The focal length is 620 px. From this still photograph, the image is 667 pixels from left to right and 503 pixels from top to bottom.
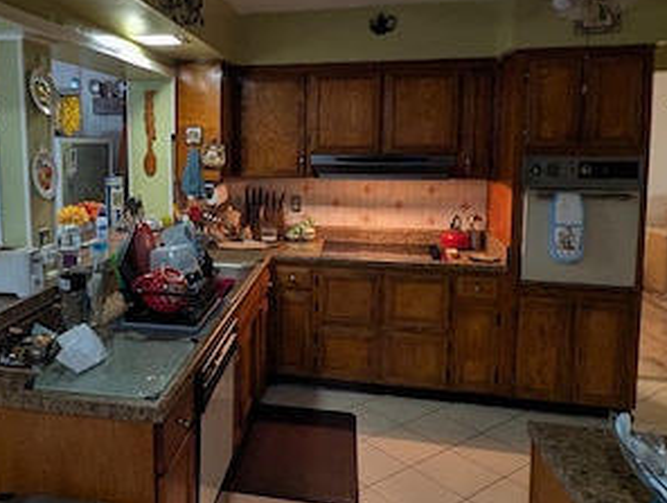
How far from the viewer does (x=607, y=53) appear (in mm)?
3823

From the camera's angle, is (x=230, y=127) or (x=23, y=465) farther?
(x=230, y=127)

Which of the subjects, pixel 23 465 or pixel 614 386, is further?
pixel 614 386

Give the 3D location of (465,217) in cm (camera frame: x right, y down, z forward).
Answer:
(83, -25, 462)

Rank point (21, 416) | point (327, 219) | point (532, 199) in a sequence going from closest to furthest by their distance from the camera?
point (21, 416), point (532, 199), point (327, 219)

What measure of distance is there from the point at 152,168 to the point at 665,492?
3.54m

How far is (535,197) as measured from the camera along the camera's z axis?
3930 millimetres

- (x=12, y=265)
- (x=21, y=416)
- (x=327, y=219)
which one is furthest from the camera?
(x=327, y=219)

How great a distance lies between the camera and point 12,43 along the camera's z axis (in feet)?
7.50

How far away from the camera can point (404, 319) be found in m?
4.12

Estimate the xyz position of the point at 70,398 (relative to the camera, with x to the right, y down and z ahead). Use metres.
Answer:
(-0.74, 0.41, 1.66)

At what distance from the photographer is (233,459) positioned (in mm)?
3113

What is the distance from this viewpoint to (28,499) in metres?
1.61

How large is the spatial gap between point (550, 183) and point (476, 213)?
0.78 m

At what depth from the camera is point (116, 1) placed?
2.21 m

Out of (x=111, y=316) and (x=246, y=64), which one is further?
(x=246, y=64)

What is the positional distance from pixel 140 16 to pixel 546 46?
2.39m

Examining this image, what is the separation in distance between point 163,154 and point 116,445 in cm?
277

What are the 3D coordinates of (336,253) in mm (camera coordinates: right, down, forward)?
(-25, 1, 4190)

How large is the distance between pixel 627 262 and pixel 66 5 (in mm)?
3301

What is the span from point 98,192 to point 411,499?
311cm

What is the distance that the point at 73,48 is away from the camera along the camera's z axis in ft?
8.84

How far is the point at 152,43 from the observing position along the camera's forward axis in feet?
10.8
